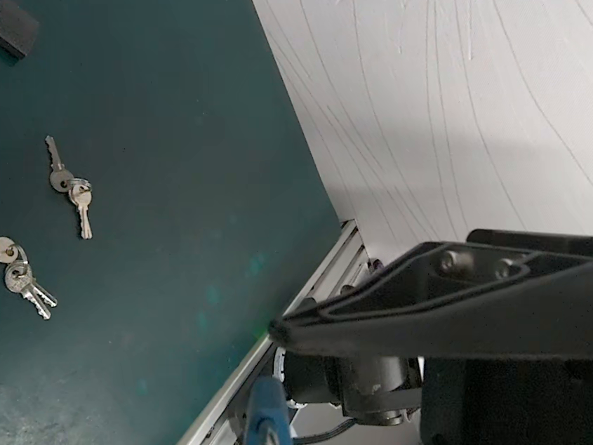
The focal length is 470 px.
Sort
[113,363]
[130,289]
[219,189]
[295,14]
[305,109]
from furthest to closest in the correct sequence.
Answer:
1. [305,109]
2. [295,14]
3. [219,189]
4. [130,289]
5. [113,363]

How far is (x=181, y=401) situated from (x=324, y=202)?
0.37 metres

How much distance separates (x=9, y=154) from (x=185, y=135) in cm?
18.3

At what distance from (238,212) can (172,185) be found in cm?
9.4

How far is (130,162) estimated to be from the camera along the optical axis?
0.39 m

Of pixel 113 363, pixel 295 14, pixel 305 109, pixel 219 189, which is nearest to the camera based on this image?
pixel 113 363

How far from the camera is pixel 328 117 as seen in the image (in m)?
0.72

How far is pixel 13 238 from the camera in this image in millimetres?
295

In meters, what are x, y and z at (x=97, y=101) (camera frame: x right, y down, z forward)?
(-0.165, -0.093, 0.378)

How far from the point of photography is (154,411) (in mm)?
359

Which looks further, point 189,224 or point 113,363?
point 189,224

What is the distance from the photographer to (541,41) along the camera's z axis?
58.5 cm

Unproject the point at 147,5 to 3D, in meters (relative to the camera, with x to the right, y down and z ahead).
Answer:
(-0.149, -0.199, 0.457)

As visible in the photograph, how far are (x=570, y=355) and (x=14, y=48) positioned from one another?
1.171 ft

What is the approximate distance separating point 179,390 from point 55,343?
0.386 ft

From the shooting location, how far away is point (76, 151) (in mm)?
350

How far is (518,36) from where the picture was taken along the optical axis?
1.941ft

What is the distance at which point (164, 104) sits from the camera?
0.45 metres

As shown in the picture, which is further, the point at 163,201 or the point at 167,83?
the point at 167,83

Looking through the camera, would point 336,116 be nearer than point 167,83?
No

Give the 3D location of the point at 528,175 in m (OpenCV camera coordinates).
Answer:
(0.299, -0.058, 0.644)

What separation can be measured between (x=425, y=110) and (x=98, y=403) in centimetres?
53.3

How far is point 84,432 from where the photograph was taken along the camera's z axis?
1.012 ft
